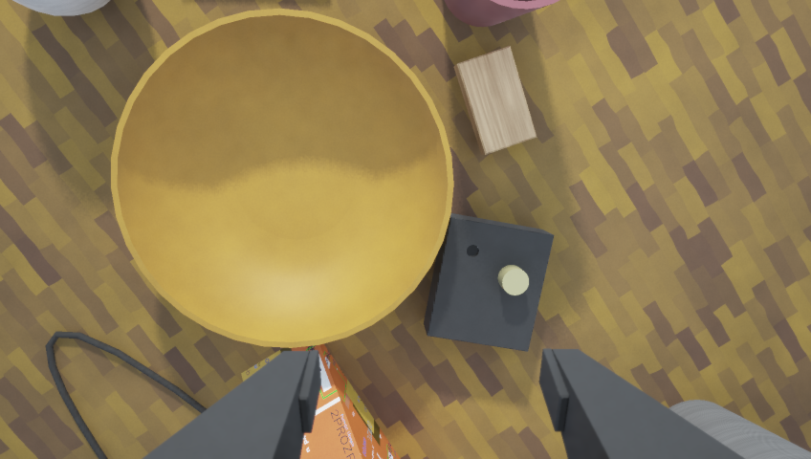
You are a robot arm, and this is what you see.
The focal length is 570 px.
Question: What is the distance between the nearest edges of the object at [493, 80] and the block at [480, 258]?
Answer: 1.4 inches

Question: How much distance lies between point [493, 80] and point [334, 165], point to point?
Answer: 3.9 inches

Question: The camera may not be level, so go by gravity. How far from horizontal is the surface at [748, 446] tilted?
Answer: 82°

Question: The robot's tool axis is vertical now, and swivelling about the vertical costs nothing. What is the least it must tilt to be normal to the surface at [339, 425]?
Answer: 48°

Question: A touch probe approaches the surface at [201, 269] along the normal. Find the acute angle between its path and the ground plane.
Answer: 42°

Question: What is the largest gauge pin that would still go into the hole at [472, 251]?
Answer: 0.3 inches

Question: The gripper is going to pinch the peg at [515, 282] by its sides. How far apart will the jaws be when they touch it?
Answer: 0.6 inches

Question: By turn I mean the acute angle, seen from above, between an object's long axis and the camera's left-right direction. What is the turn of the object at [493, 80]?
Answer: 71°

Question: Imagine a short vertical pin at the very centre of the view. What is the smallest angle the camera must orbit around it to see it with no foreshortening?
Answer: 81°

